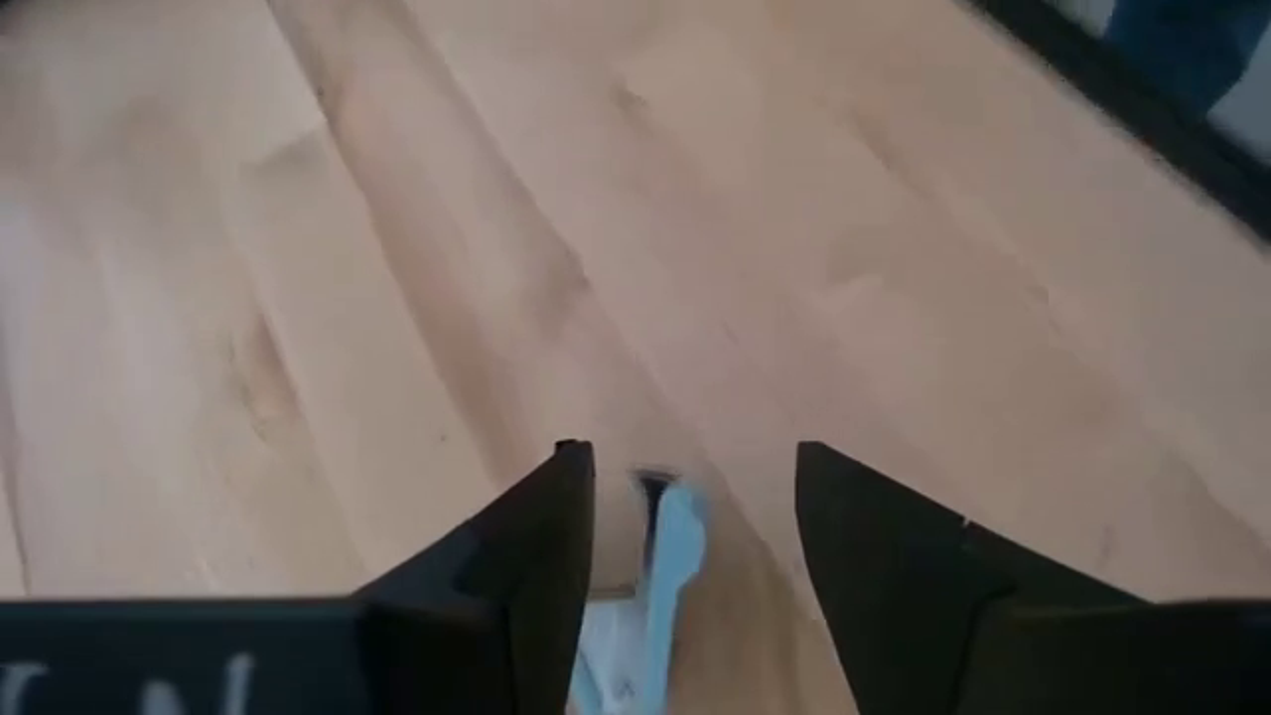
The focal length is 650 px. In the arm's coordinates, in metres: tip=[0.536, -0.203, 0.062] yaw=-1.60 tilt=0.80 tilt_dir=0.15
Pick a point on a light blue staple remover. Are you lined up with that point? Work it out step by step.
Light blue staple remover: pixel (672, 567)
Spot straight below the gripper: (723, 533)
Offset right in the picture ~ -0.012 m
Offset up in the picture ~ -0.008 m
Picture right, in the arm's axes = (cos(yaw), sin(yaw)) = (cos(-1.60), sin(-1.60)) = (-0.029, -1.000)
Picture up, in the arm's axes = (-sin(yaw), cos(yaw)) = (1.000, -0.029)
Move = offset right * picture right + offset up * picture up = -0.012 * (-0.029, -1.000) + (-0.008) * (1.000, -0.029) = (-0.008, 0.012) m
New position = tip + move = (0.536, -0.203) + (-0.008, 0.012) = (0.528, -0.191) m
Length of the move = sqrt((-0.008)**2 + 0.012**2) = 0.014 m
Lined up (within 0.02 m)? 0.014 < 0.02, so yes
